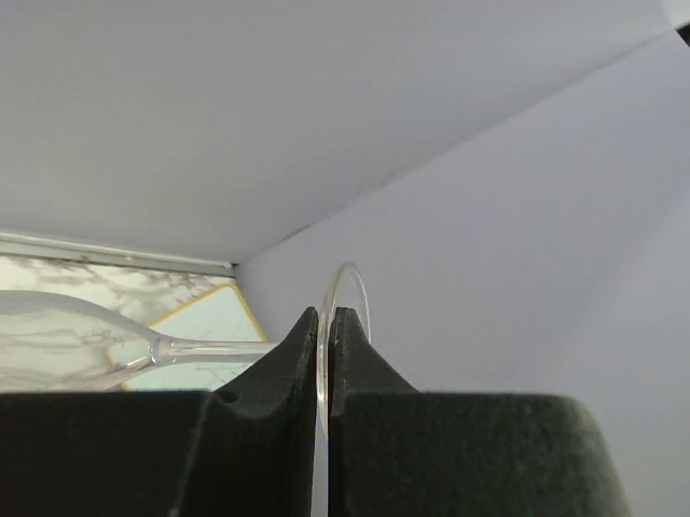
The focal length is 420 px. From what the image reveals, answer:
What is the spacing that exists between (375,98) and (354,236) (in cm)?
35.6

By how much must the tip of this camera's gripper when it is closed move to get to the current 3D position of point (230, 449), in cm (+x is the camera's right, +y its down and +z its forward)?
(-0.4, -0.1, -10.9)

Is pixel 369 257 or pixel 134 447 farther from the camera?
pixel 369 257

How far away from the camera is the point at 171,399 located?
0.111 ft

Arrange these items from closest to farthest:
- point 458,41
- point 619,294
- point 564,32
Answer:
1. point 458,41
2. point 564,32
3. point 619,294

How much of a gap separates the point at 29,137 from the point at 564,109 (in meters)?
0.785

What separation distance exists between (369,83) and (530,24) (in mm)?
226

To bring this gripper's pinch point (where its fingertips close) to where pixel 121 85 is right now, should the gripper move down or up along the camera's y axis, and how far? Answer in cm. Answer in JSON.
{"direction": "up", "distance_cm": 19.3}

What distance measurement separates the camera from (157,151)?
0.518m

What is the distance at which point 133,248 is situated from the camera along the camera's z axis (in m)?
0.727

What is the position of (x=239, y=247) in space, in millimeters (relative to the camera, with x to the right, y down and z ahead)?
(-234, -37, 907)

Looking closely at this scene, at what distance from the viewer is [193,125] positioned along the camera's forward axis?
49.8 centimetres

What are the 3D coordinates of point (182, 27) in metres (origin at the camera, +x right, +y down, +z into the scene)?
(-0.148, -0.211, 0.373)

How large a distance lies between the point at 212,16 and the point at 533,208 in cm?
59.6

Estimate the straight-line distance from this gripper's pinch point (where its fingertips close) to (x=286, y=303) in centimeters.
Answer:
81.4

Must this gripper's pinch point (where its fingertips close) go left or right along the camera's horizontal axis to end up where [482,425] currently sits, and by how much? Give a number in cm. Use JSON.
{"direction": "right", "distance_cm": 1.8}

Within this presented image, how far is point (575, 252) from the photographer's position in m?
0.713

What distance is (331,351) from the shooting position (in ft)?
0.339

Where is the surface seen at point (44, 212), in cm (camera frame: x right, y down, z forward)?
(-39.9, -6.8, 54.8)

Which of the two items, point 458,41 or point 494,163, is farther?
point 494,163

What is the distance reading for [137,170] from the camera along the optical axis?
539 millimetres

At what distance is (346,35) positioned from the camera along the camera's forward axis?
45.0 centimetres

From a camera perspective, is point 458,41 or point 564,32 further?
point 564,32

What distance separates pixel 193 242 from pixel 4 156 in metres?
0.375

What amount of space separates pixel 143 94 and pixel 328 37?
7.86 inches

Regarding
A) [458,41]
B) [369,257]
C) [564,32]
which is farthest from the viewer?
[369,257]

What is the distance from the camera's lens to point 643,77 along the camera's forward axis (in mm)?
692
